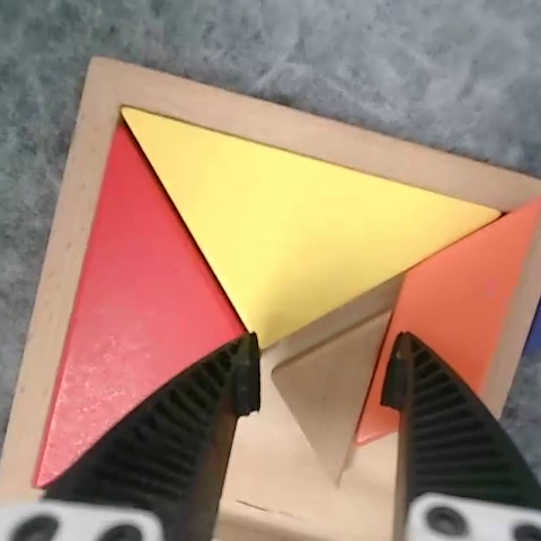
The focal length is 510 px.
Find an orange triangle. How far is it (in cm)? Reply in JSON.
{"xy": [459, 310], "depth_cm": 12.5}
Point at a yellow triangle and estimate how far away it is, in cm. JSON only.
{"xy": [290, 225], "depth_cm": 12.8}
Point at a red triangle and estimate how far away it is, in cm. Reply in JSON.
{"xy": [138, 306], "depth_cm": 13.2}
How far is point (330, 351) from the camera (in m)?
0.13
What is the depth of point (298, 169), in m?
0.13
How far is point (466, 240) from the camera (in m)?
0.12
